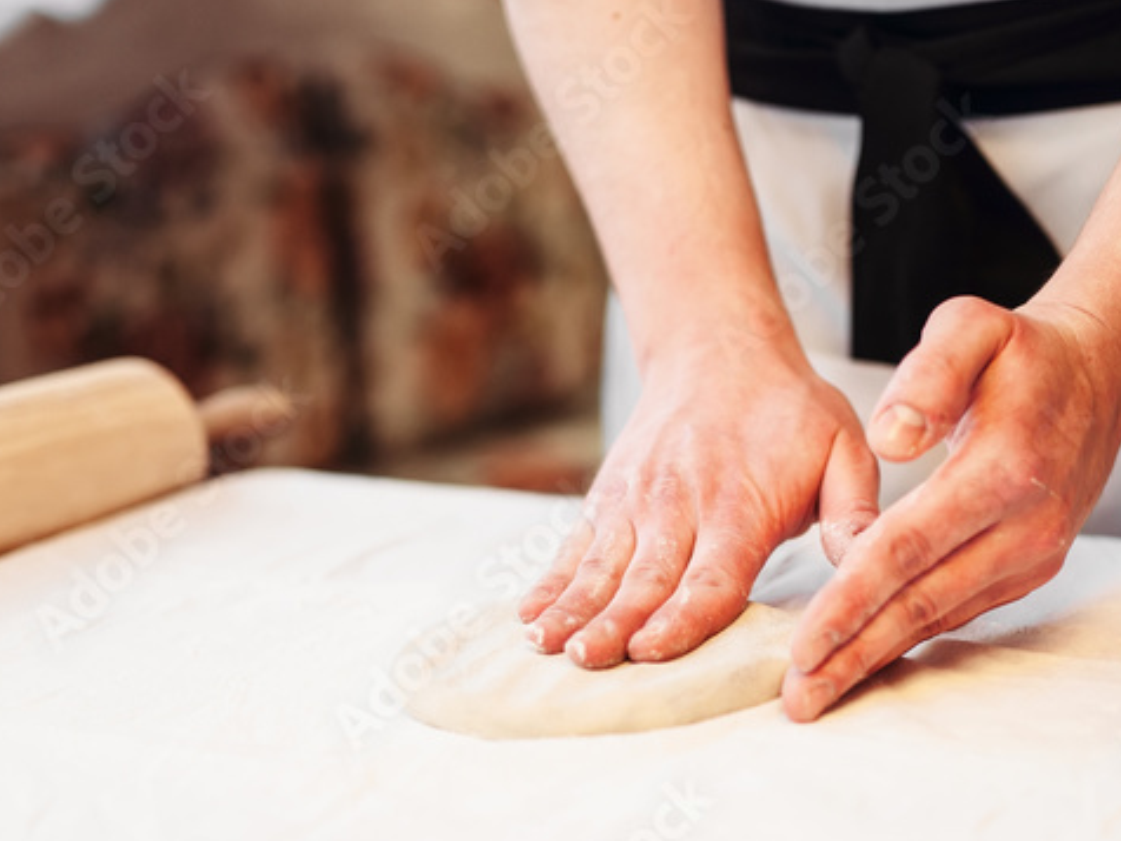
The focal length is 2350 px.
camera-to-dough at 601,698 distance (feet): 3.2
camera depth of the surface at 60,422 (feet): 4.3
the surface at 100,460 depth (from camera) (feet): 4.3
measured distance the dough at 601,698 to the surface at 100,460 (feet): 1.5
